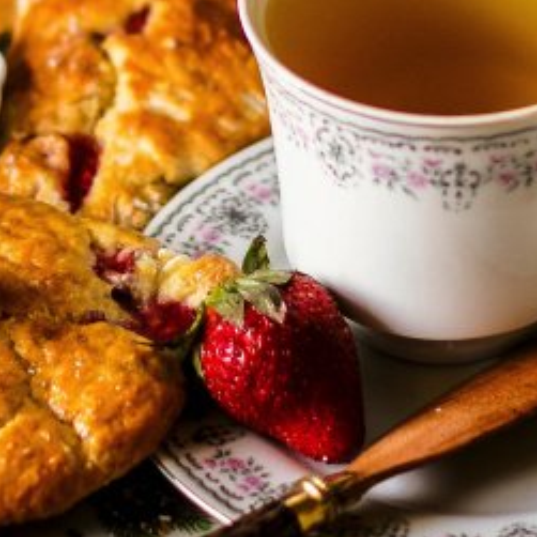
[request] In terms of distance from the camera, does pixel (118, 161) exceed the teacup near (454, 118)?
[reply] yes
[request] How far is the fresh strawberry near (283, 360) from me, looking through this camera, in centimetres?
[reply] 50.2 centimetres
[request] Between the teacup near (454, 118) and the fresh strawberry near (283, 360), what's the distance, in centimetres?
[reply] 5.9 centimetres
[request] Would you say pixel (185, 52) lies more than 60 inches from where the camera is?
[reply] no
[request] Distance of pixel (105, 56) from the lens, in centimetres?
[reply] 60.8 centimetres
